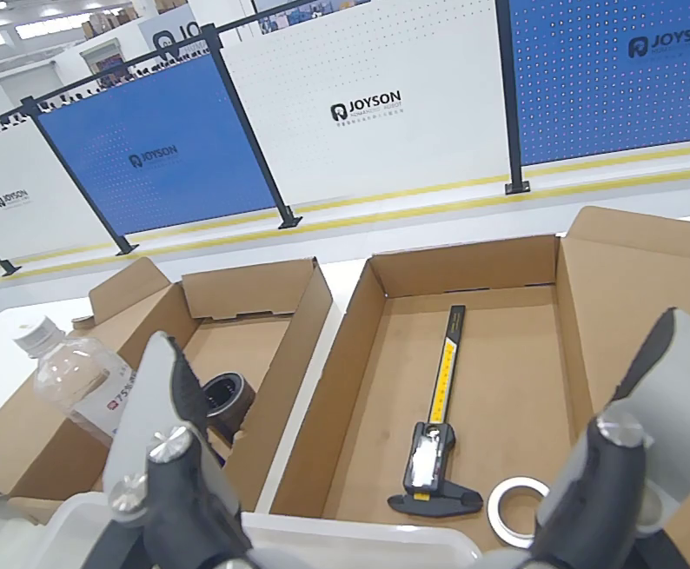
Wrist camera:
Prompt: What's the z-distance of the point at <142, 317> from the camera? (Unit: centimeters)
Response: 55.7

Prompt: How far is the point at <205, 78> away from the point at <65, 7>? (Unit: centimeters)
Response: 277.9

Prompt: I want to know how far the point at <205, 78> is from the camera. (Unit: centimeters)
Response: 251.0

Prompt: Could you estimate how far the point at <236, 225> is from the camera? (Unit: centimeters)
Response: 317.9

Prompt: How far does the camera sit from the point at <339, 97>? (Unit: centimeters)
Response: 235.0

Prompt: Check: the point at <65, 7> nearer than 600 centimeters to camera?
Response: yes

